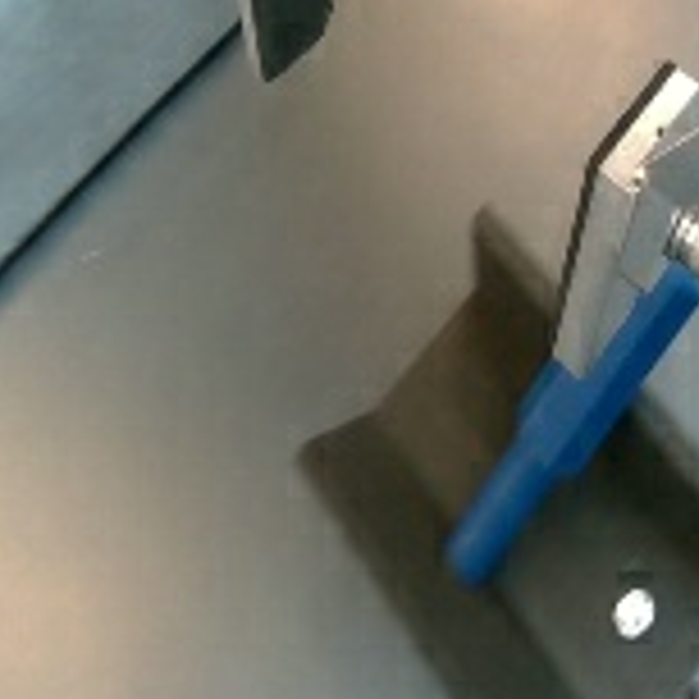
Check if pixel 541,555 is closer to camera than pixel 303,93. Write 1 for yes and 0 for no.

1

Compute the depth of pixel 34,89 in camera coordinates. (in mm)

about 300 mm

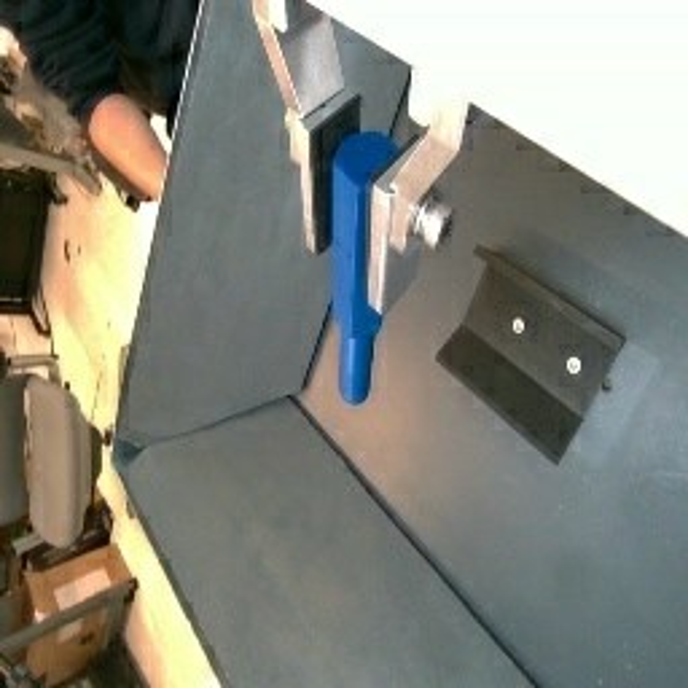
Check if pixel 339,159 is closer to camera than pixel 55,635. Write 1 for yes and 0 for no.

1

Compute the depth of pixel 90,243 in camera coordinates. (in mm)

about 2039 mm

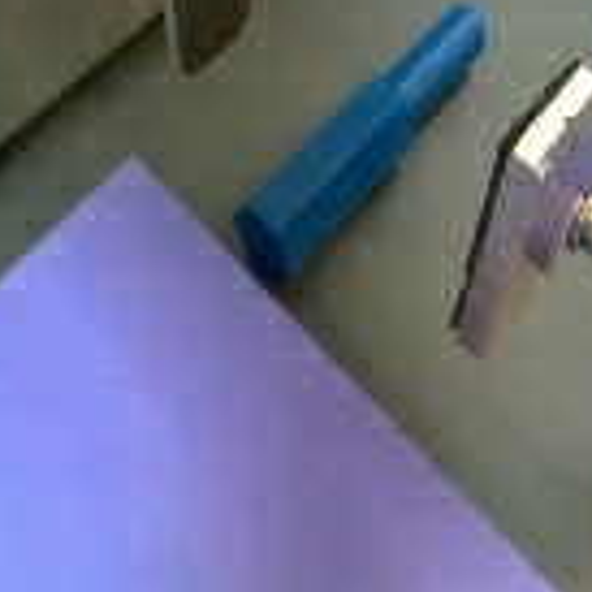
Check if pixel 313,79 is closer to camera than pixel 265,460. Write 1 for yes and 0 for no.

0

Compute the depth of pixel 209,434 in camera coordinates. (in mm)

about 116 mm

